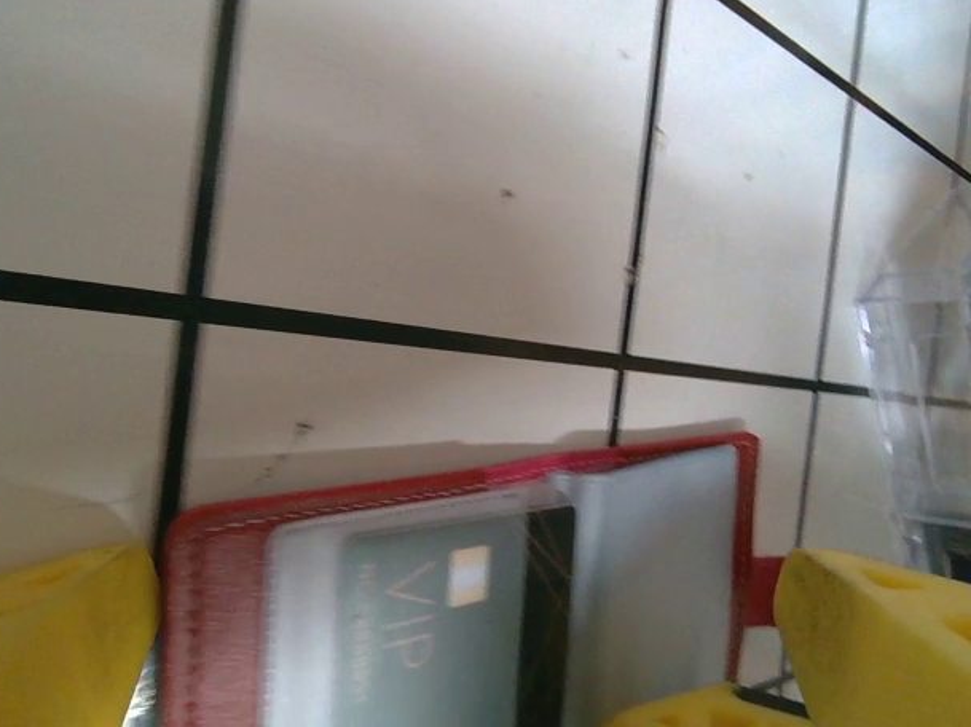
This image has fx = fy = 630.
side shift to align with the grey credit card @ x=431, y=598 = left 0.6 centimeters
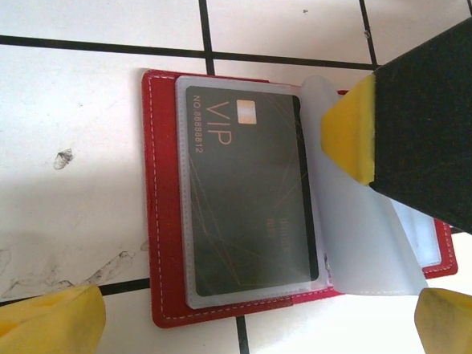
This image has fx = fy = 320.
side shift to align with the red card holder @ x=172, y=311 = left 3.3 centimeters
